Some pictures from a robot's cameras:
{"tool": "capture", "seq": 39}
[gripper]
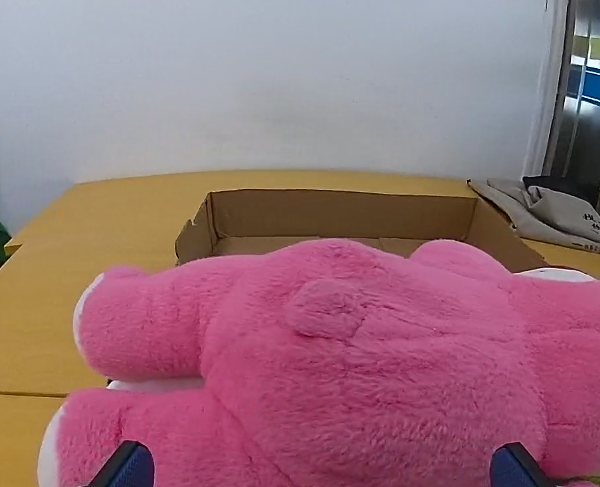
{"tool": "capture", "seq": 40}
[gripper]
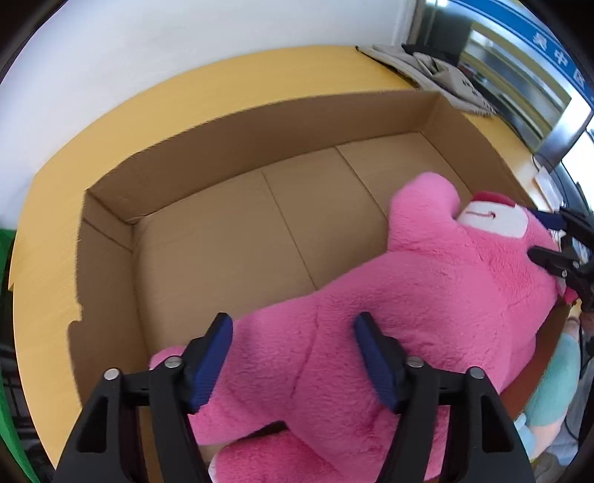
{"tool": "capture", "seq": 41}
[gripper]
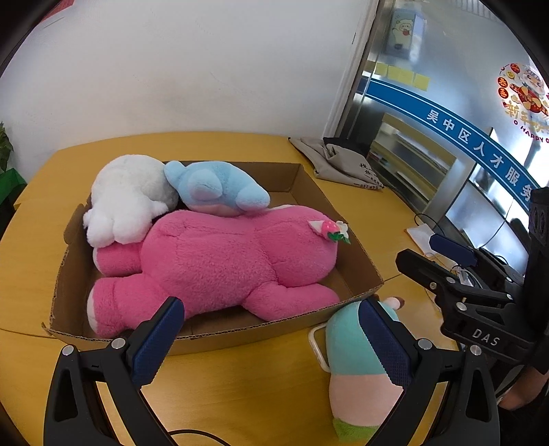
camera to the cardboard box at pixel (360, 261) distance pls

0.331m

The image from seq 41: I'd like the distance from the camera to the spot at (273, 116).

0.853m

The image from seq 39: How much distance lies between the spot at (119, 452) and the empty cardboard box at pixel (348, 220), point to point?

0.561m

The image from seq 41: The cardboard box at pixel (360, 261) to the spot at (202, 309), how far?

0.257m

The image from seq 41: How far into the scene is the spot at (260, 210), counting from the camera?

0.299m

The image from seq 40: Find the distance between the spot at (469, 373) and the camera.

0.060m

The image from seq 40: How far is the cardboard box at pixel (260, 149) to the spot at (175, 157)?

0.084m

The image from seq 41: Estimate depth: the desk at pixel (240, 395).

0.208m

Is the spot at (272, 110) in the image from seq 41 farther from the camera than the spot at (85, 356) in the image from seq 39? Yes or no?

Yes

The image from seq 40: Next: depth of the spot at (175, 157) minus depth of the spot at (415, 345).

0.076m

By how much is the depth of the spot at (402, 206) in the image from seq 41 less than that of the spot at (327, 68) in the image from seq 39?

0.261m

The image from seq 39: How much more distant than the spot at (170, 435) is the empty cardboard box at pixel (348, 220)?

0.479m

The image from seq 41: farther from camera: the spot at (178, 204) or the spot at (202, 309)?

The spot at (178, 204)

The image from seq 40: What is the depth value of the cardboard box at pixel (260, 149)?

0.210m

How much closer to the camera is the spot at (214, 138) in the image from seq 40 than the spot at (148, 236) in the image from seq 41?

0.051m

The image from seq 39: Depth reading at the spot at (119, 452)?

0.093m

